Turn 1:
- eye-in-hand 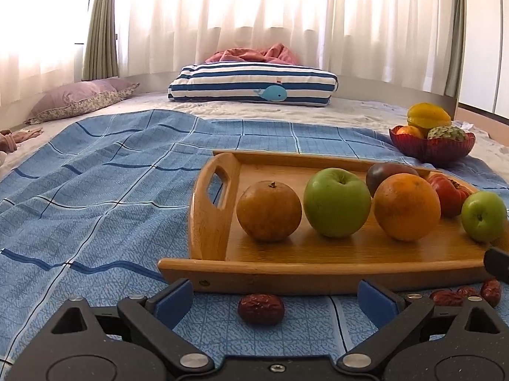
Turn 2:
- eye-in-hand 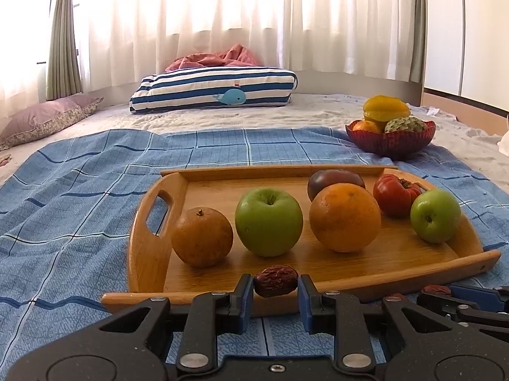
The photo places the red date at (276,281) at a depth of sixteen centimetres.
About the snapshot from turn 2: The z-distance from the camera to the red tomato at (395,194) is thirty-one centimetres.
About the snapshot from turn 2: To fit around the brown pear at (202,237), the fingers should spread five centimetres.
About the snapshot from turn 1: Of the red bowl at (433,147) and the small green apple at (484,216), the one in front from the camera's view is the small green apple.
